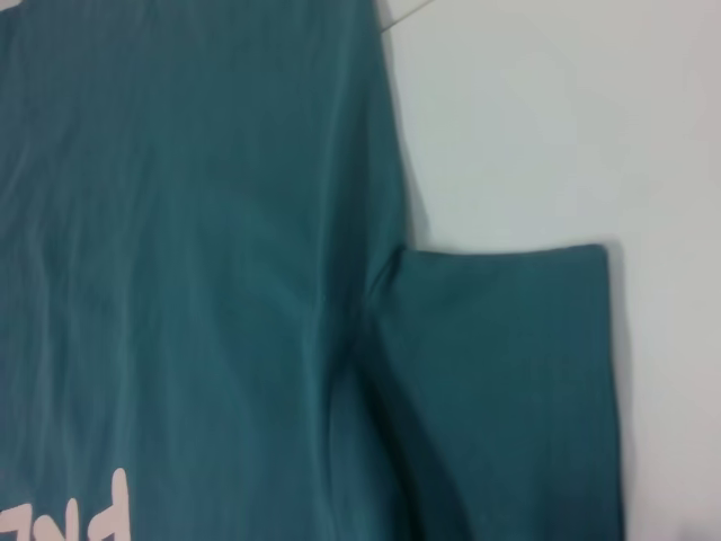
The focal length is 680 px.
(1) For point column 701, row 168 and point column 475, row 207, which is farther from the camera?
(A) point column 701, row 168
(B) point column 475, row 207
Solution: B
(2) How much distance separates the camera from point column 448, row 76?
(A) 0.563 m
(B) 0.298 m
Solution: B
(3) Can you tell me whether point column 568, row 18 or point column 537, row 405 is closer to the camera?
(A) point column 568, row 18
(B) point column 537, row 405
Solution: B
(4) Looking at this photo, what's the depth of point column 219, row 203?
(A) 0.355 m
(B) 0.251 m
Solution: A
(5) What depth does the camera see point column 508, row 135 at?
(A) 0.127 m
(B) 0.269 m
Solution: B
